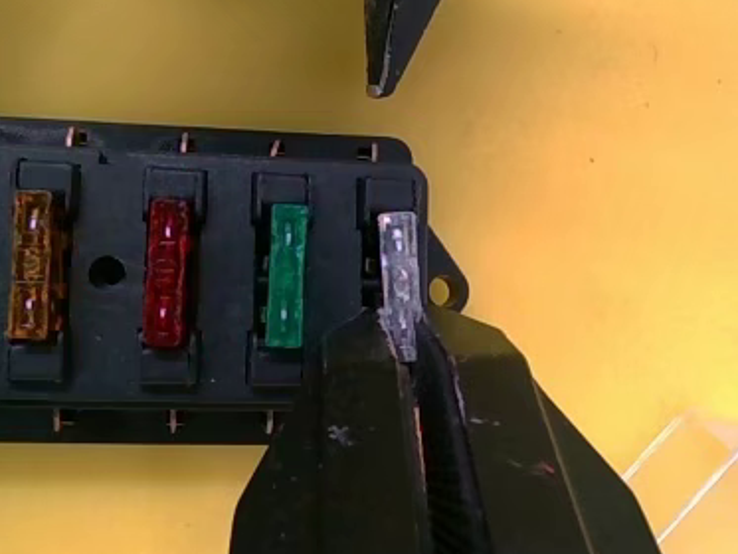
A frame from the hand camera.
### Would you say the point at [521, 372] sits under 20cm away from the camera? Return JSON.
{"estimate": true}

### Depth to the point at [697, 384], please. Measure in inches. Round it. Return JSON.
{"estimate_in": 6}

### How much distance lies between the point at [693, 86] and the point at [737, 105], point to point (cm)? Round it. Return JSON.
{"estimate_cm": 1}

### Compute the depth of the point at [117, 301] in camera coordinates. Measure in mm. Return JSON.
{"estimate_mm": 112}

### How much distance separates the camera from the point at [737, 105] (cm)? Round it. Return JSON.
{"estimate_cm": 16}

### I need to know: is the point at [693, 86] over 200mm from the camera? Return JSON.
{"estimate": false}

